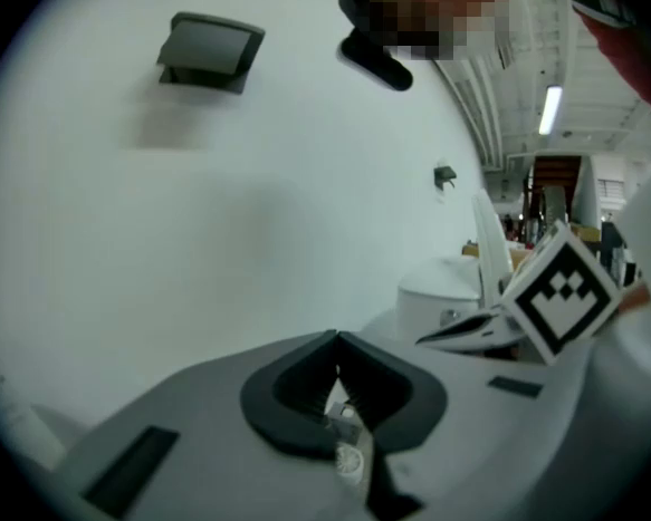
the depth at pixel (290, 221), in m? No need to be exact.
~0.34 meters

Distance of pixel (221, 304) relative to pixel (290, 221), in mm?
~211 millimeters

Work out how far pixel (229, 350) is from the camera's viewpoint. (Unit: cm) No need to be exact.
~30 centimeters

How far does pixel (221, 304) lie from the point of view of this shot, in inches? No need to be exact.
~11 inches

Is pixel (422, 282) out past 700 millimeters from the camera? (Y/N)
N

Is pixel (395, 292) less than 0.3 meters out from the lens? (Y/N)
N

